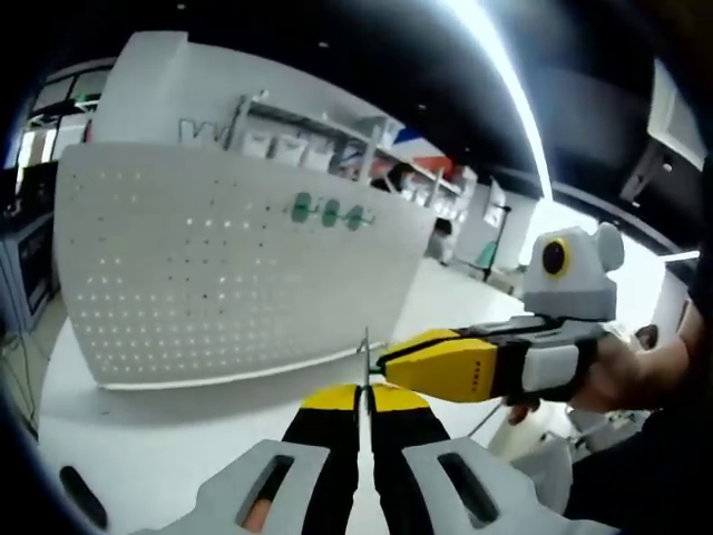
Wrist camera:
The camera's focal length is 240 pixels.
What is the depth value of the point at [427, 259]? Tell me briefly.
Maybe 209 cm.

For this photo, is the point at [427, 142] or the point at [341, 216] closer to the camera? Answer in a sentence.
Pretty sure it's the point at [341, 216].

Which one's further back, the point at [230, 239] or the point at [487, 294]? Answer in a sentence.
The point at [487, 294], it's more distant.

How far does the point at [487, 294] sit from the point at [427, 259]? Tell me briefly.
About 72 cm apart.

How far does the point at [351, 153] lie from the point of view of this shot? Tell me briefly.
Approximately 294 cm.

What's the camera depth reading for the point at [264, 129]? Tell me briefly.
Around 212 cm.

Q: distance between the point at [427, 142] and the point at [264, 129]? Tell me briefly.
~296 cm

